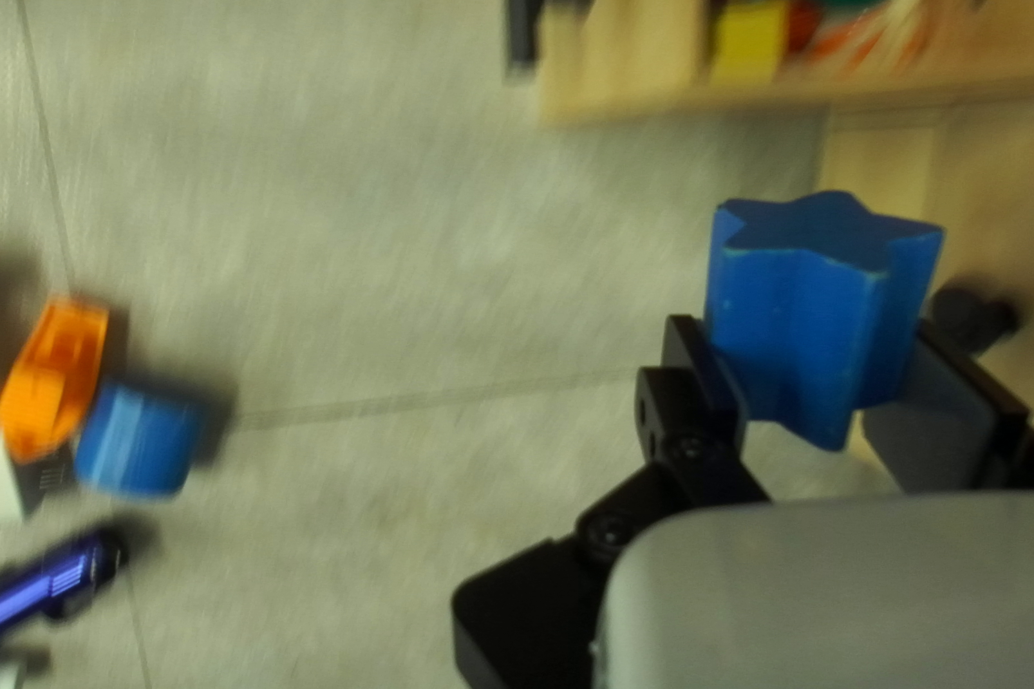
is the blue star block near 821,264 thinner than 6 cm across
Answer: yes
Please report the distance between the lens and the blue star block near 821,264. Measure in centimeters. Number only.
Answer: 13
